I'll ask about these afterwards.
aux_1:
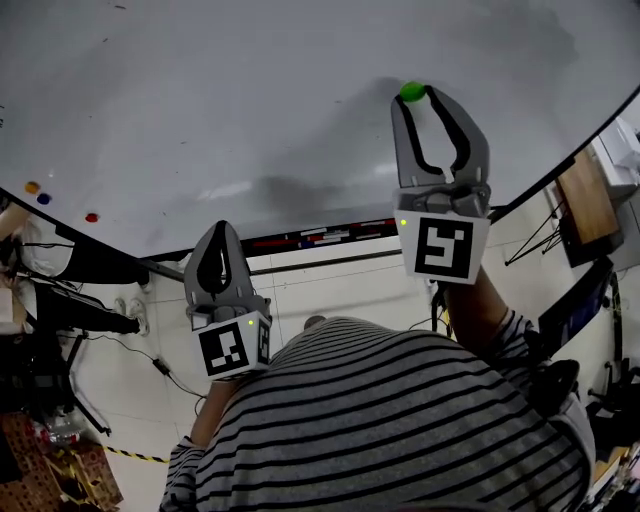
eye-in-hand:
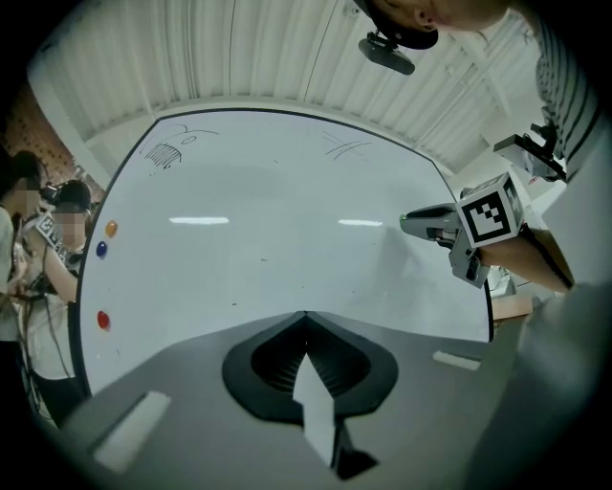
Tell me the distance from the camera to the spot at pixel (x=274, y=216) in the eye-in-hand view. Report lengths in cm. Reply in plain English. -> The depth is 22.6 cm.
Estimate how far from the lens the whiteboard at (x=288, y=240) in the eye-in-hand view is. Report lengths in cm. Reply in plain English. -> 21.7 cm, roughly.
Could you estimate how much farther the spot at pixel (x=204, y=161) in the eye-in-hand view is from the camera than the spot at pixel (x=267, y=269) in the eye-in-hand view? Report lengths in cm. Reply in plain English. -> I'd say 3.8 cm.
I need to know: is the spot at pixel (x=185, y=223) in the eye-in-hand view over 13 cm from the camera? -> yes
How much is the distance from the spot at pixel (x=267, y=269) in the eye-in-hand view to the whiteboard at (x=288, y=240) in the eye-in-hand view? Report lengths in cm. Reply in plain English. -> The distance is about 5.4 cm.
